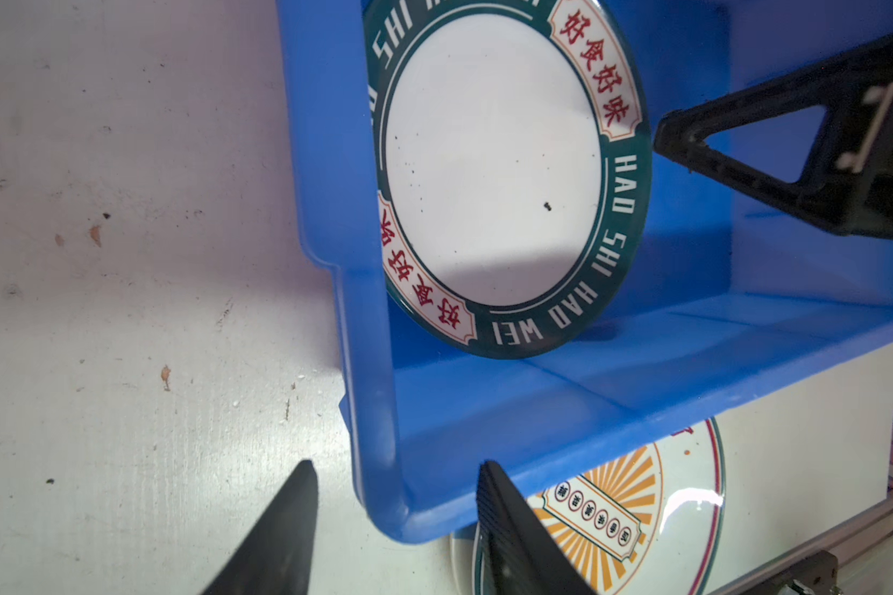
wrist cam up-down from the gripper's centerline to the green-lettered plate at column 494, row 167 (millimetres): up 51
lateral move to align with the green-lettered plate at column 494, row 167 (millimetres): right 54
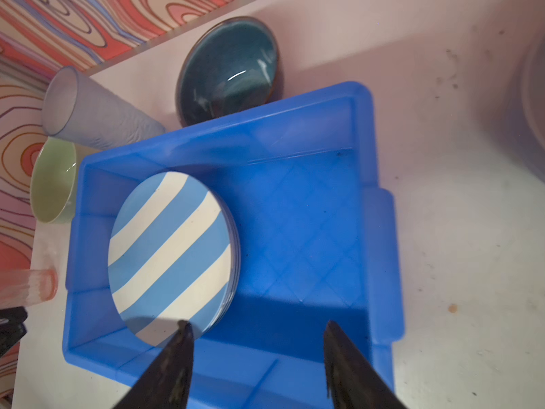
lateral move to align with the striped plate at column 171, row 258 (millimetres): left 107
